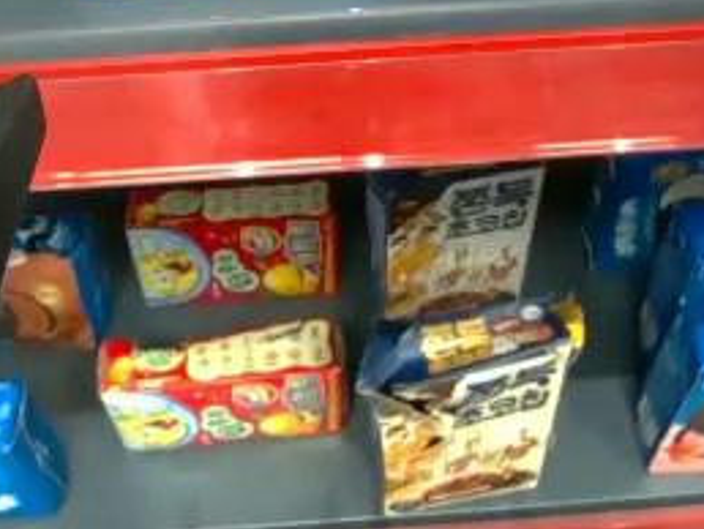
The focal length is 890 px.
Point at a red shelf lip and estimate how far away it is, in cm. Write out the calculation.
Position in the image: (607, 91)
Opposite edges: (315, 44), (323, 169)
Span in the image = √((323 − 315)² + (169 − 44)²) = 125 px
Actual span ≈ 4.0 cm
Distance = focal length × actual span / span in the image = 890 × 4.0 / 125 = 28.5 cm
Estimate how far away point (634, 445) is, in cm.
59.6
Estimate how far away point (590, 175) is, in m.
0.730
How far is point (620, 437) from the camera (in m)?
0.601
